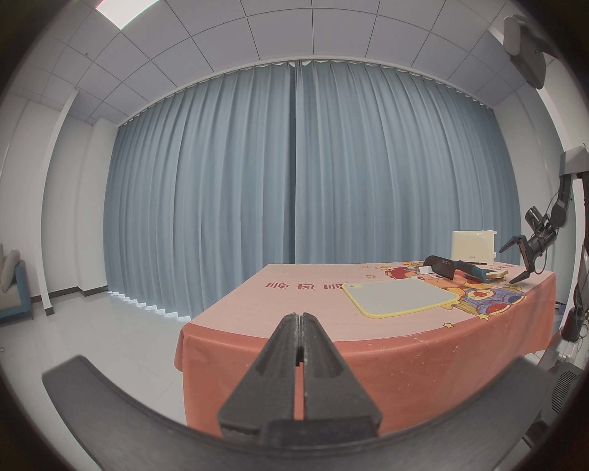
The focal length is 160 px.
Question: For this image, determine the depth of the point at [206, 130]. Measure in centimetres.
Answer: Approximately 129.9 cm

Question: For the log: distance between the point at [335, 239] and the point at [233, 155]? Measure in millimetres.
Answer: Approximately 1150 mm

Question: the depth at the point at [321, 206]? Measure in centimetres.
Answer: Approximately 121.5 cm

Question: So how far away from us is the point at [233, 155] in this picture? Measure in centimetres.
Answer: Approximately 129.0 cm

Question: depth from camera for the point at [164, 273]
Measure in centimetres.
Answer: Approximately 138.4 cm

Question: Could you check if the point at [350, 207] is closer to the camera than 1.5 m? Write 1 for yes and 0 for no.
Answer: 1

